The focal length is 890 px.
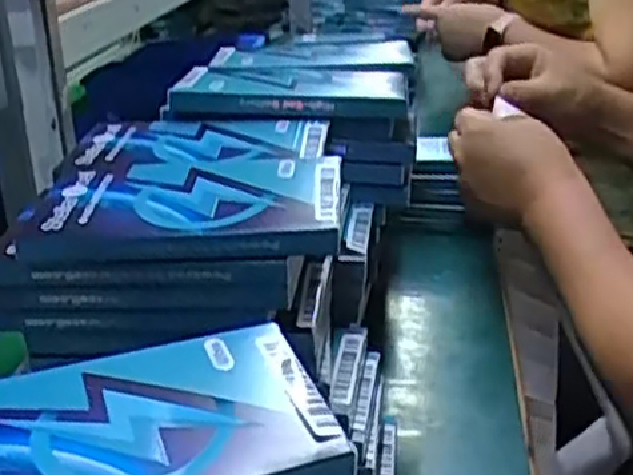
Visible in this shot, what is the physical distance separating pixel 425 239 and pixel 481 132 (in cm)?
14.9

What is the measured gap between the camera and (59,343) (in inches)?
15.87

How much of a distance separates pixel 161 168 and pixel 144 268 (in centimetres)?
7.2

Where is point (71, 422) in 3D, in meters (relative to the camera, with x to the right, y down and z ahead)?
(-0.075, 0.056, 0.271)

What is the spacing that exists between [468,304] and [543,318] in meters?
0.134

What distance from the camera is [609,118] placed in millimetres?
772

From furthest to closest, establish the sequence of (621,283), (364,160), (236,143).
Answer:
(621,283) > (364,160) > (236,143)

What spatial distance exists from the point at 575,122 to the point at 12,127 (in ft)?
1.555

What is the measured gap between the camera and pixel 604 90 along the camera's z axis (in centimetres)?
75.0

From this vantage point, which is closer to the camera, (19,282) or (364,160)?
(19,282)

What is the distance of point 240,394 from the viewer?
0.932 feet

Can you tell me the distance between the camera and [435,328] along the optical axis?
25.57 inches

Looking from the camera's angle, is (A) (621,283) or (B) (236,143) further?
(A) (621,283)

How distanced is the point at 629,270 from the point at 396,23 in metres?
0.781

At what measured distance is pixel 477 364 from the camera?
612mm

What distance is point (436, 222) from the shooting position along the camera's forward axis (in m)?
0.797

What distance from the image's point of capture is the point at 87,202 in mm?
391

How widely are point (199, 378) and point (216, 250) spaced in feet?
0.269

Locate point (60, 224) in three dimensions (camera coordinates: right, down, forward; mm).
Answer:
(-107, -5, 371)

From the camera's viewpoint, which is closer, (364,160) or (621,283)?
(364,160)

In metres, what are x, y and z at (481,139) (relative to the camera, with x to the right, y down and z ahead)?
(0.121, -0.072, 0.656)

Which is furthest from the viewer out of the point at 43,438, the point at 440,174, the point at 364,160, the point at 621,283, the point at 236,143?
the point at 440,174

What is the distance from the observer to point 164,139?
47.1cm
